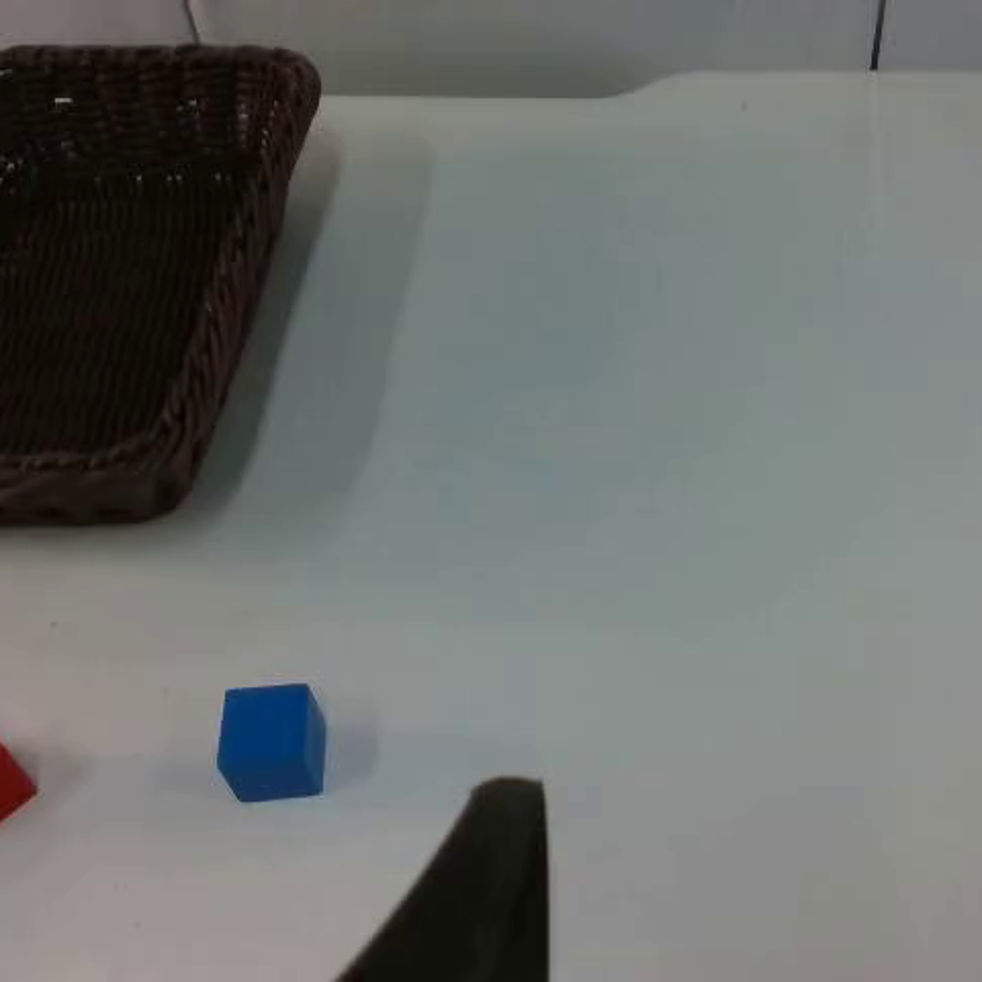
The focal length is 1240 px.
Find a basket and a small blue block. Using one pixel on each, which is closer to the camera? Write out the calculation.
Basket: at (70, 479), depth ≈ 47.7 cm
Small blue block: at (275, 741), depth ≈ 41.7 cm
Depths: 41.7 < 47.7
Answer: small blue block
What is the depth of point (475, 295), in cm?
60.6
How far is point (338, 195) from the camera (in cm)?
66.4
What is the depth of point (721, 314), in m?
0.590
